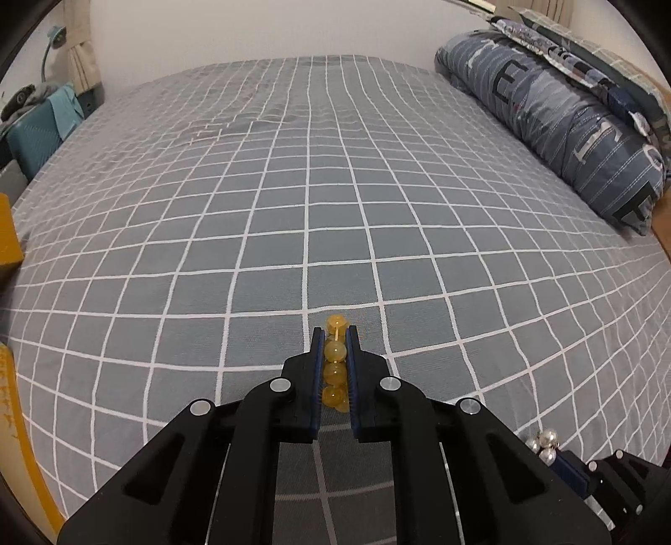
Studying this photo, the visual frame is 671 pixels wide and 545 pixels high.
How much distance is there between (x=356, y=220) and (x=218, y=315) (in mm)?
138

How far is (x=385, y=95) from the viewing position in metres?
0.55

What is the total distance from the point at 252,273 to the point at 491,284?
0.19 metres

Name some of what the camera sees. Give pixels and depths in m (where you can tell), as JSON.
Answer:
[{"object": "grey checked bedspread", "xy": [294, 189], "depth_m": 0.251}, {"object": "blue-grey lettered pillow", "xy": [566, 122]}, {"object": "yellow bead bracelet", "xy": [334, 351]}, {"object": "teal bag", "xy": [34, 138]}]

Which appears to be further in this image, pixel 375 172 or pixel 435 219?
pixel 375 172

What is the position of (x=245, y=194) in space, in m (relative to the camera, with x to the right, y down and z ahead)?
(-0.089, -0.082, 0.242)

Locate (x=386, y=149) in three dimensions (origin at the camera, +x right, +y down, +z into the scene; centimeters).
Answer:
(7.6, -18.6, 34.3)

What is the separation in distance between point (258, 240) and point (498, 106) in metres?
0.80

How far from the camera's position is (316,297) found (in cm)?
16.8

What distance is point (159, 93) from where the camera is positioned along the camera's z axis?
1.748ft

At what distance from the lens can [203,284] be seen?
0.554 feet

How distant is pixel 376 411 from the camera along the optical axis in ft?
0.22

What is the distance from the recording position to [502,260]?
0.20 metres

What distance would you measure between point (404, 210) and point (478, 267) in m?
0.09

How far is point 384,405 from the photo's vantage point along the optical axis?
70 mm

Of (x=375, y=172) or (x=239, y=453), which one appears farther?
(x=375, y=172)

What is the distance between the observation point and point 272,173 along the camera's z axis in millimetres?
272

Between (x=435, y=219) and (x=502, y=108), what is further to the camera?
(x=502, y=108)
